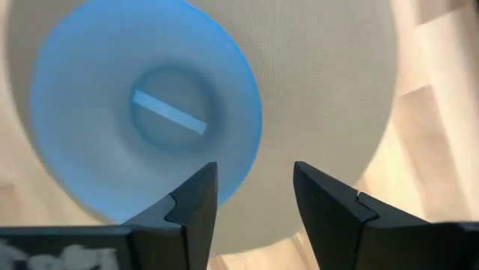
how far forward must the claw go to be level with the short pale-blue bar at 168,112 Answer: Estimated 13.9 centimetres.
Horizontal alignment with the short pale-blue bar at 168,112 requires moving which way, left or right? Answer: Confirmed: left.
